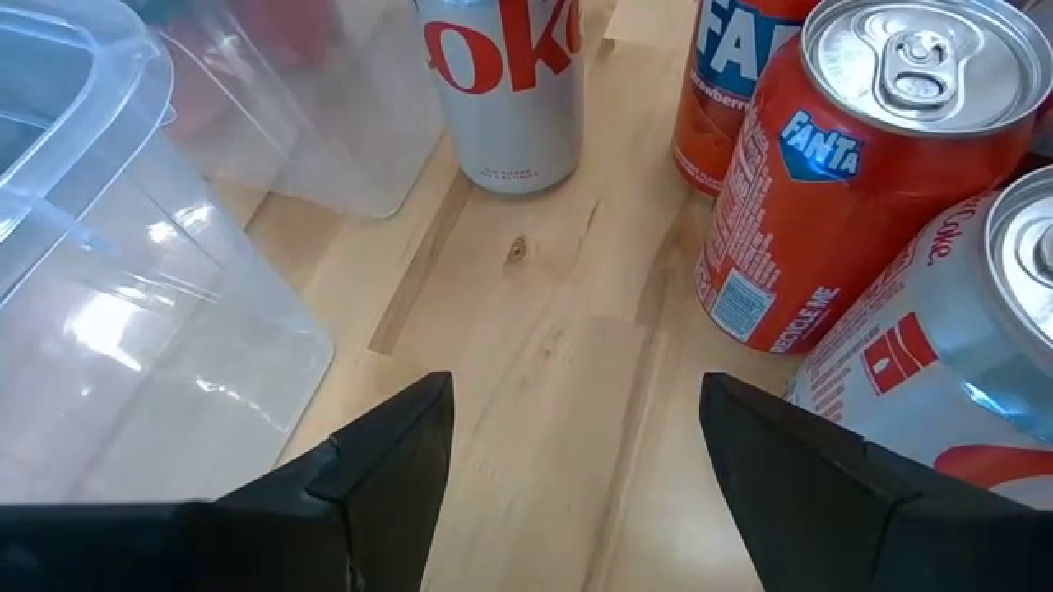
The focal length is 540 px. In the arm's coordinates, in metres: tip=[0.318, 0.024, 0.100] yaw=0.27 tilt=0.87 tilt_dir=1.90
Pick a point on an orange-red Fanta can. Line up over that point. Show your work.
Orange-red Fanta can: pixel (823, 165)
Going straight down, the gripper lands at: (579, 488)
Offset right in the picture ~ 0.062 m
Offset up in the picture ~ 0.055 m
Picture right, in the arm's axes = (cos(yaw), sin(yaw)) = (cos(0.27), sin(0.27)) = (0.964, 0.267)
Picture up, in the arm's axes = (-sin(yaw), cos(yaw)) = (-0.267, 0.964)
Move = offset right * picture right + offset up * picture up = 0.062 * (0.964, 0.267) + 0.055 * (-0.267, 0.964) = (0.045, 0.070) m
New position = tip + move = (0.318, 0.024) + (0.045, 0.070) = (0.363, 0.094) m
Distance to move = sqrt(0.045**2 + 0.070**2) = 0.083 m
Lined up before the move (within 0.02 m)? 0.083 >= 0.02, so no
